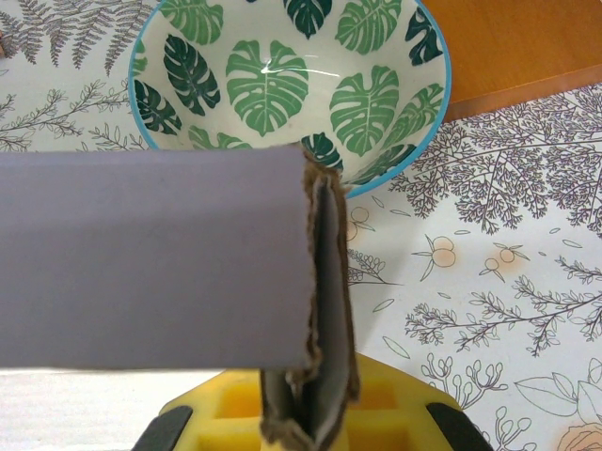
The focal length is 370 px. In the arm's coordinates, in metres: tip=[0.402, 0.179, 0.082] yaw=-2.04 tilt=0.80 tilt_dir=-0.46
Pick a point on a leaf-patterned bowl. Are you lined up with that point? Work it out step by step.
Leaf-patterned bowl: pixel (281, 85)
Where the gripper would land if lowered straight down: (309, 365)
Gap right in the image ≈ -0.010 m
Gap up in the image ≈ 0.135 m
Image right, in the arm's axes = (cos(yaw), sin(yaw)) = (cos(-2.04), sin(-2.04)) = (-0.452, -0.892)
Image up, in the arm's axes = (-sin(yaw), cos(yaw)) = (0.892, -0.452)
Move = gap right × image right + gap up × image up = -0.010 × (-0.452, -0.892) + 0.135 × (0.892, -0.452) = (0.125, -0.052) m
New position = tip + move = (0.402, 0.179) + (0.125, -0.052) = (0.527, 0.127) m
Length of the move = √(0.125² + (-0.052)²) = 0.135 m
Lined up (within 0.02 m)? 0.135 ≥ 0.02, so no
